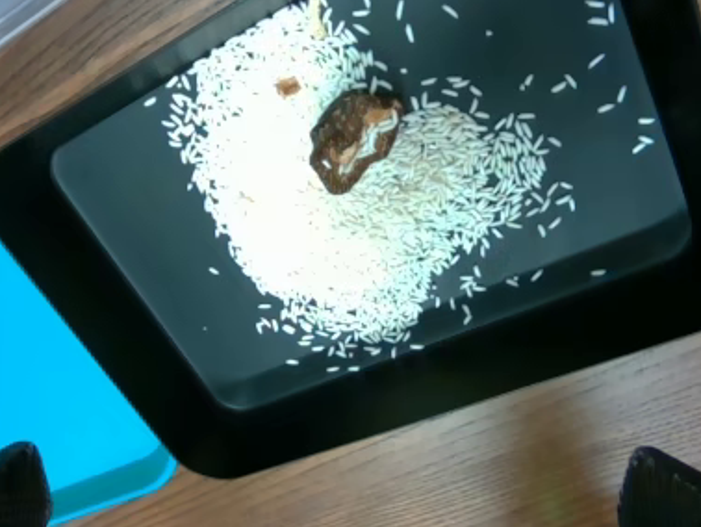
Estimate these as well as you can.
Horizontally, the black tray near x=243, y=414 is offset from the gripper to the left.
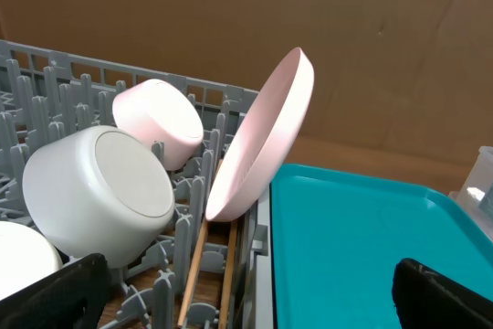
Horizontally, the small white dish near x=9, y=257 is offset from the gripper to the left.
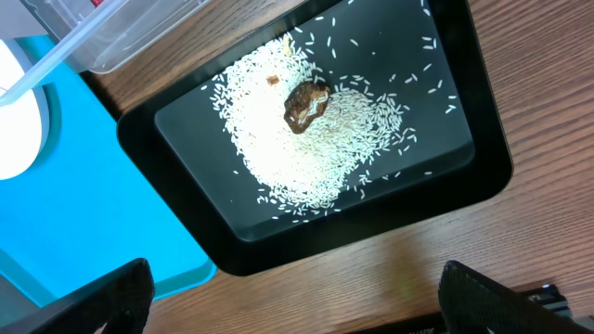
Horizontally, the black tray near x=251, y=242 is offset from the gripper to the left.
